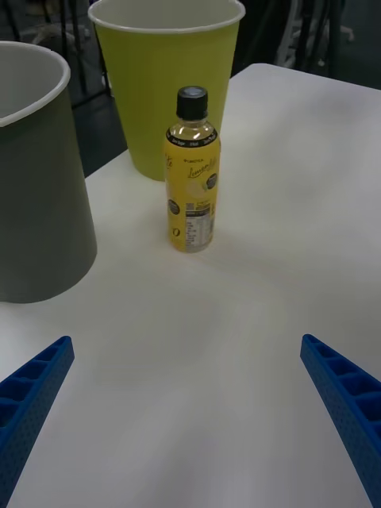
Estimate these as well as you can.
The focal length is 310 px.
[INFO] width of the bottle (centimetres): 5.9
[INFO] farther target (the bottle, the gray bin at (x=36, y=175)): bottle
